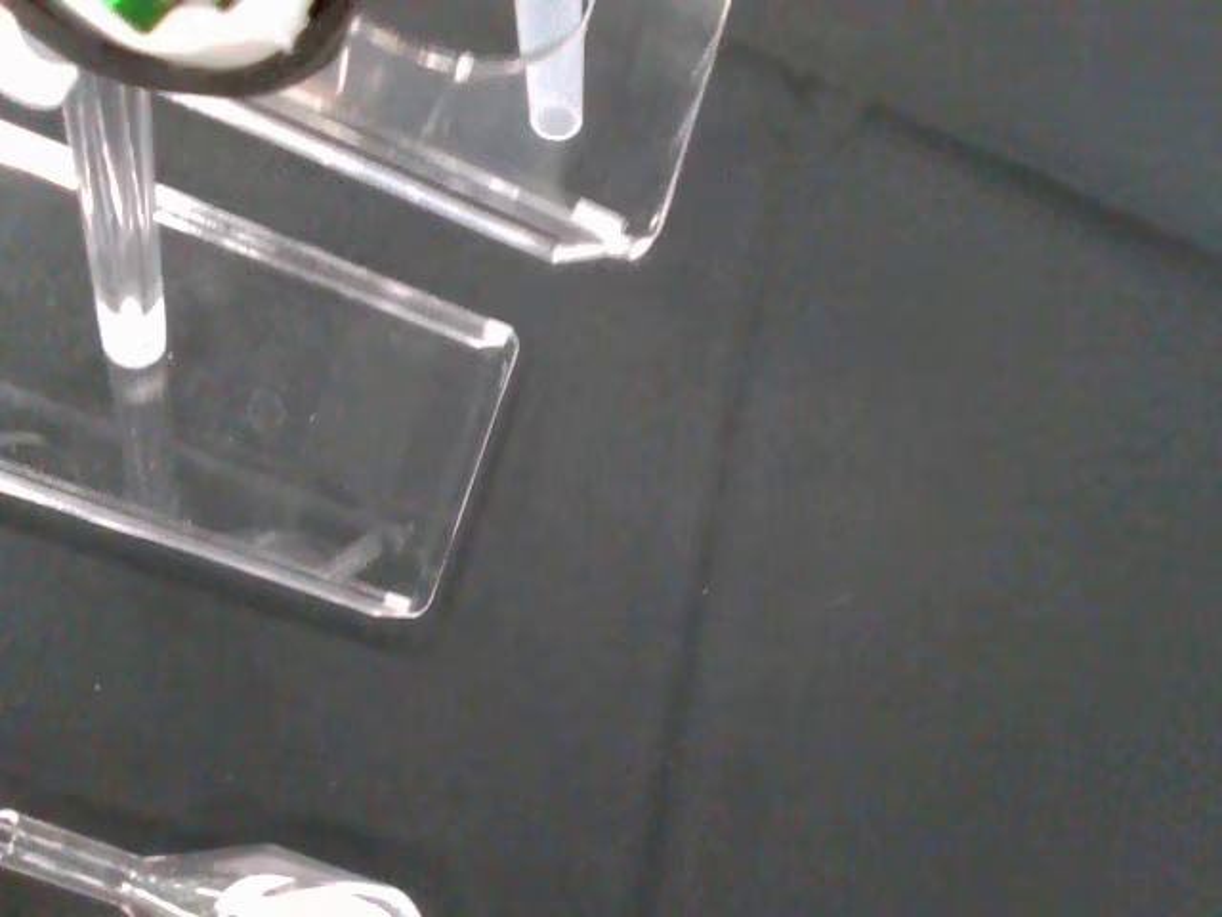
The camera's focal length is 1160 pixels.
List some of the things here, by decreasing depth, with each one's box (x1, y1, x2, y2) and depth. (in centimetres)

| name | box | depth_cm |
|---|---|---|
| clear plastic tray | [0, 122, 517, 619] | 34.3 |
| clear plastic tube | [63, 71, 166, 371] | 23.3 |
| translucent white tube | [516, 0, 584, 141] | 17.7 |
| clear plastic tray | [176, 0, 729, 262] | 17.1 |

